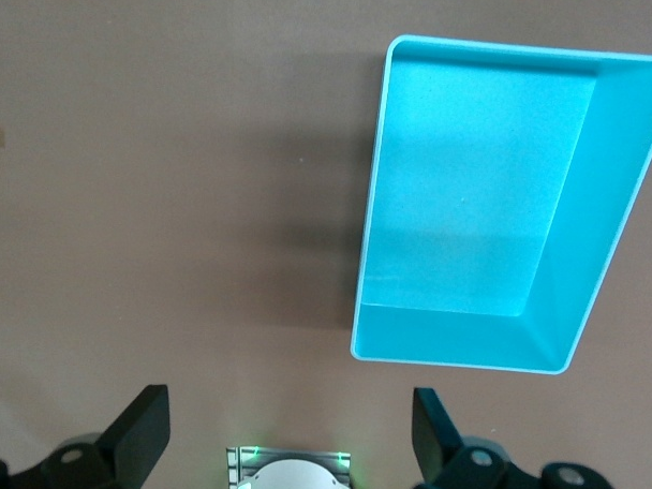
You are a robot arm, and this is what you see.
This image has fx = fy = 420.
**Question:** Please identify which of the point at (543, 128) and the point at (450, 485) is nearest the camera. Answer in a sentence.
**Answer:** Of the two, the point at (543, 128) and the point at (450, 485), the one nearest the camera is the point at (450, 485).

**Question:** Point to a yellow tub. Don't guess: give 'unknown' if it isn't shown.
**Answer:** unknown

**Question:** Where in the image can you see the bin? Don't guess: give 'unknown' if it isn't shown.
**Answer:** (593, 225)

